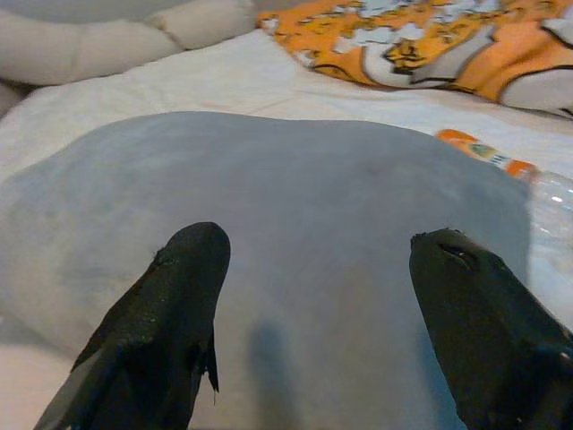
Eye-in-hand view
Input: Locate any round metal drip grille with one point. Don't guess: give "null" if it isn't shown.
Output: null
Input: The spot at pixel (361,402) — depth? Tell me briefly.
Output: Roughly 13.6cm from the viewpoint.
Input: Give the depth of the spot at pixel (111,276) relative to the camera. Answer in a sentence.
Output: It's 19.3cm away.
Input: camera distance: the spot at pixel (87,99) less than the grey pillow @ (286,225)? Answer yes or no. Don't guess: give "null" if it isn't shown.
Output: No.
